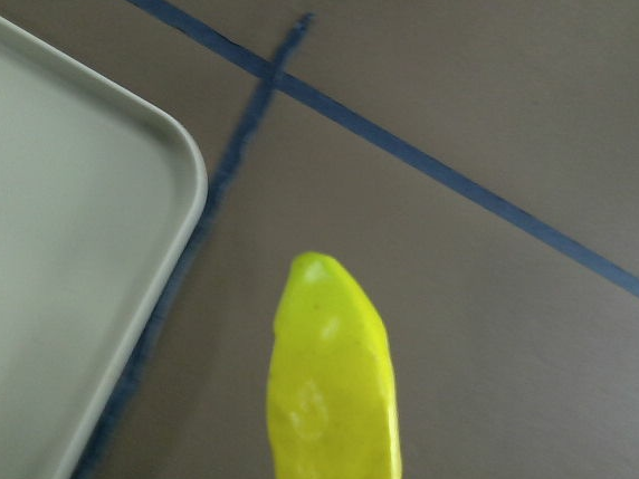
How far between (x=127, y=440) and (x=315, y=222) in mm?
135

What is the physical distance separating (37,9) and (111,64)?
0.040 metres

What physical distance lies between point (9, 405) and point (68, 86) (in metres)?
0.144

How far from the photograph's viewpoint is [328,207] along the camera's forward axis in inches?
10.51

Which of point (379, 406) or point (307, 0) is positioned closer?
point (379, 406)

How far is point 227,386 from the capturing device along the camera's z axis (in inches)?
9.78

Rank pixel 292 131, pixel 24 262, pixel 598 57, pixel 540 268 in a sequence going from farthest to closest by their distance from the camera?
pixel 598 57, pixel 540 268, pixel 292 131, pixel 24 262

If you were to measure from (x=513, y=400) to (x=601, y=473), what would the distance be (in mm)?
72

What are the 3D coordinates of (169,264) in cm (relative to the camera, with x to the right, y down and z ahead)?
(-7.1, 1.2, 24.3)

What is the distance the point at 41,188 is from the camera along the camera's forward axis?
231mm

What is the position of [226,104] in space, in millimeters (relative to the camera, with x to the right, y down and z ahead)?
(-46, -67, 257)

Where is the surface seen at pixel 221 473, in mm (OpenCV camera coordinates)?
(-46, 111, 245)

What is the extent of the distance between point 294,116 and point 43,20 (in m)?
0.124

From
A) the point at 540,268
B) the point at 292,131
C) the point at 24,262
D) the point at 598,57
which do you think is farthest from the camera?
the point at 598,57

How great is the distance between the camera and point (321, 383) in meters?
0.142

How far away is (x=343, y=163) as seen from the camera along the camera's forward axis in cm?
27.1

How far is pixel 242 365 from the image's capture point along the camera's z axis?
0.823 ft

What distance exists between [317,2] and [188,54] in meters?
0.074

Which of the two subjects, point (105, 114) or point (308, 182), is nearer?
point (105, 114)

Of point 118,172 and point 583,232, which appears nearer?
point 118,172

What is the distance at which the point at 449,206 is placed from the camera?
0.934ft

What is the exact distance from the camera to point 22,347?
225 mm

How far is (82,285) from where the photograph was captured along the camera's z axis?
0.761 feet
